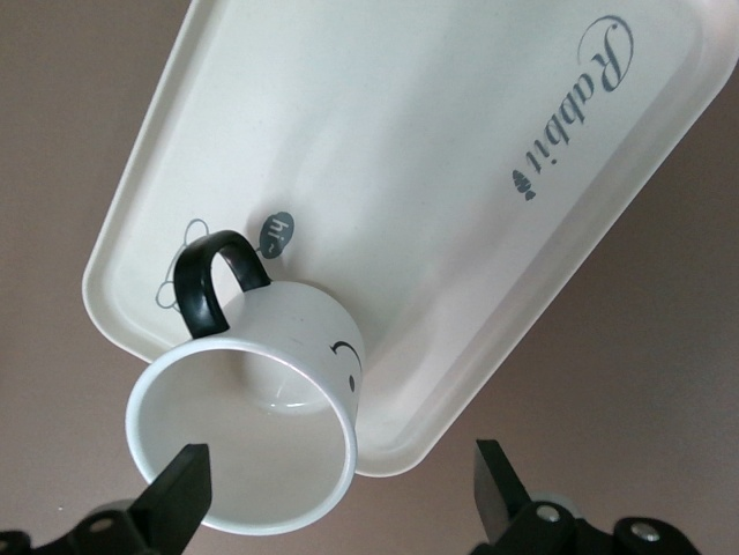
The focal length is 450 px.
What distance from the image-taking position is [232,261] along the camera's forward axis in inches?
8.11

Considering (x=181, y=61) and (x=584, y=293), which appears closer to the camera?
(x=181, y=61)

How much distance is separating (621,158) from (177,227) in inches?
9.15

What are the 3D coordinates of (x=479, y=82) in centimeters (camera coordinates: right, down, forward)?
(5.1, -9.5, 21.2)

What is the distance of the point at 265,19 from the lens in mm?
209

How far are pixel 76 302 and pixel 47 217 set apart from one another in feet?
0.17

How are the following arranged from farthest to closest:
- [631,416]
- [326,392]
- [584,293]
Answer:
[631,416], [584,293], [326,392]

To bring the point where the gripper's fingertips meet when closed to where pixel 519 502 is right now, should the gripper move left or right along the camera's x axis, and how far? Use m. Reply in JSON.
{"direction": "right", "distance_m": 0.048}

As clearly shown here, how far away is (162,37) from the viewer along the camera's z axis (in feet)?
0.71

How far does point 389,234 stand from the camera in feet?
0.78

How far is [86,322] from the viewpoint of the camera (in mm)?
268

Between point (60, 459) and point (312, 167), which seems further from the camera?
point (60, 459)

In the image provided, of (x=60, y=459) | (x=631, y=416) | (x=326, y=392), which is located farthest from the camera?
(x=60, y=459)

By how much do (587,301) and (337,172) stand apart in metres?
0.15

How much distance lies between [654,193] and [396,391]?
0.17 meters

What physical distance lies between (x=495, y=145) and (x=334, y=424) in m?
0.16

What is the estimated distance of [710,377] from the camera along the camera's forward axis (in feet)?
0.82

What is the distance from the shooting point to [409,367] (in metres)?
0.26

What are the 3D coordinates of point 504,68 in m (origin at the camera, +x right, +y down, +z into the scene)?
(0.062, -0.100, 0.209)

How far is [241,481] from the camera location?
0.21 meters

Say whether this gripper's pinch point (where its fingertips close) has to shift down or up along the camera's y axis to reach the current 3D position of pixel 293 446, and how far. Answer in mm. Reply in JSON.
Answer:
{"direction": "down", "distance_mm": 23}

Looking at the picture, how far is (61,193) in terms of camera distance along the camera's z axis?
24.4 cm

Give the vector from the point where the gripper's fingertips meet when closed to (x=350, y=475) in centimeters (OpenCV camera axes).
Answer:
(0.1, 1.8, 2.0)

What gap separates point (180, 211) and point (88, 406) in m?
0.15

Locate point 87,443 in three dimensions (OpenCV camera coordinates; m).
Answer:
(-0.191, 0.107, 0.296)

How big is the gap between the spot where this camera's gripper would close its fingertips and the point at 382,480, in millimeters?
141

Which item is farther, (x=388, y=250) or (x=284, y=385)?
(x=284, y=385)
